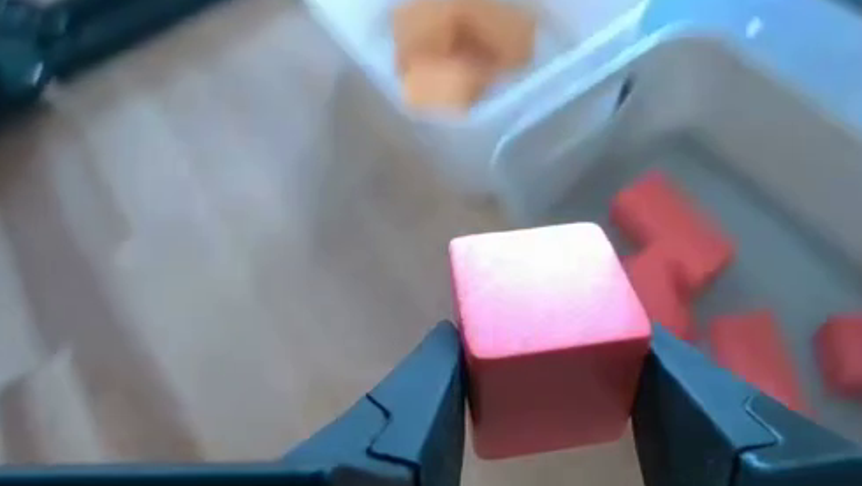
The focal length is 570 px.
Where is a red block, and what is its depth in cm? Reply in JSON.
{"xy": [555, 326], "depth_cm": 9.3}
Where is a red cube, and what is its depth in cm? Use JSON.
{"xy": [651, 273], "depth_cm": 27.4}
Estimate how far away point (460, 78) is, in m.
0.375
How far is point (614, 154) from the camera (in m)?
0.329
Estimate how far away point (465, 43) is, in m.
0.381
